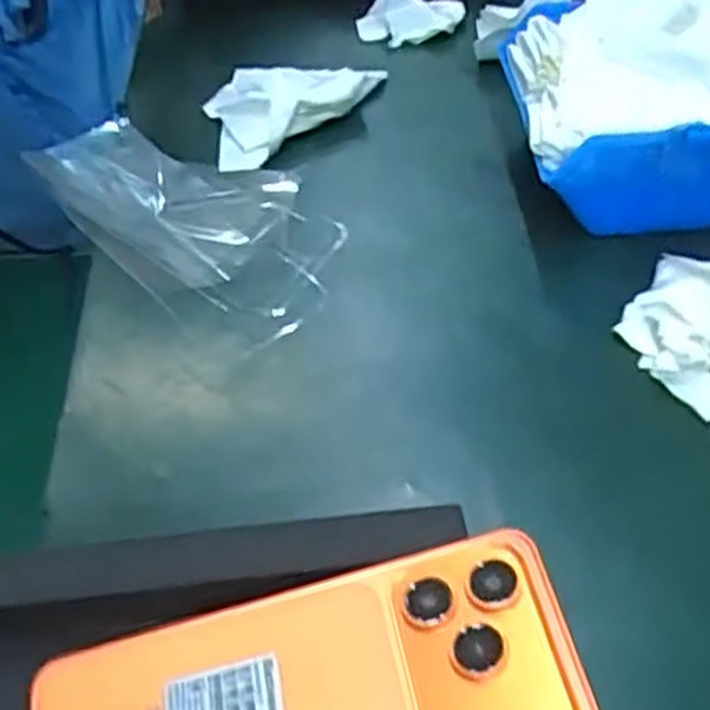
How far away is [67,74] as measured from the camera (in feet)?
2.58

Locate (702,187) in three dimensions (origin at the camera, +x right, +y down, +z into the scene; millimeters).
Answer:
(162, -78, 411)

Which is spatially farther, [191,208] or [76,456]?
[191,208]

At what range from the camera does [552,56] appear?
1.399 feet

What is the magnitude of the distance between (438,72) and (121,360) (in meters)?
0.27

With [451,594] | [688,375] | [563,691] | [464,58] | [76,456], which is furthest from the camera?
[464,58]

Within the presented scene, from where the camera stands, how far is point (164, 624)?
0.29 metres

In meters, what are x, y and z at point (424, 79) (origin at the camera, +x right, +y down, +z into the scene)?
(0.042, -0.166, 0.532)

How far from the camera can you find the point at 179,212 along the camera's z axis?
0.47 metres

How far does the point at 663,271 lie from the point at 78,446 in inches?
10.96

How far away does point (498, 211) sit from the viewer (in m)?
0.45

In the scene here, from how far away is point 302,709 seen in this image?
0.27 meters

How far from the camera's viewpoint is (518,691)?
253 mm

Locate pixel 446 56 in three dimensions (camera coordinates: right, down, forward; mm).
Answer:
(56, -184, 544)

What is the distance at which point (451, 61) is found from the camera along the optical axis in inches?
21.21

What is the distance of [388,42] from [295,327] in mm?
232

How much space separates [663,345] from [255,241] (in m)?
0.20

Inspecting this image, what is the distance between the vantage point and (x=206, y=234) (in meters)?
0.46

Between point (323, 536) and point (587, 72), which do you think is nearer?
point (323, 536)

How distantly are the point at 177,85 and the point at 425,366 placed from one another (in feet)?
1.10

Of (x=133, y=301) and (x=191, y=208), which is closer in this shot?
(x=133, y=301)

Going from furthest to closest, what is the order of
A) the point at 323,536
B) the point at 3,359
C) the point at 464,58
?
the point at 3,359, the point at 464,58, the point at 323,536

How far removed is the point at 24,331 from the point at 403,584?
56.1cm
